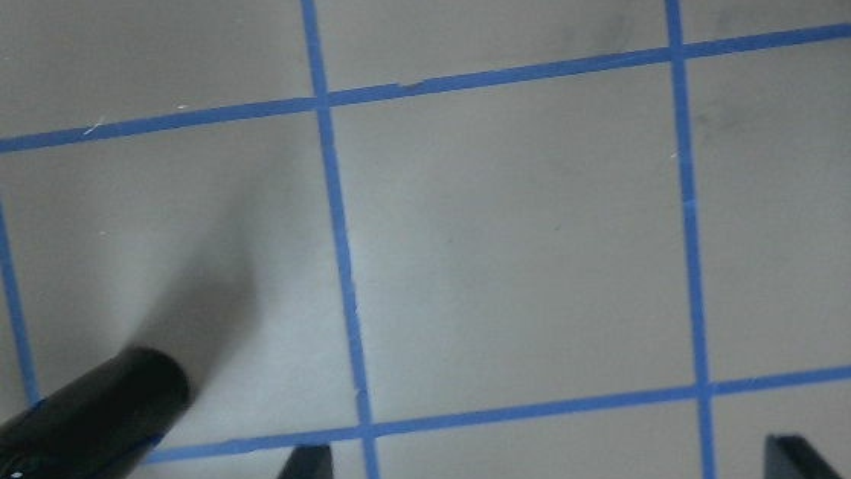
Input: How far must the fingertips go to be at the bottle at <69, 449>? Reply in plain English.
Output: Looks like 332 mm.
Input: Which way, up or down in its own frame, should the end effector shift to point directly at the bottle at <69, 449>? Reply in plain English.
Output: Shift down.
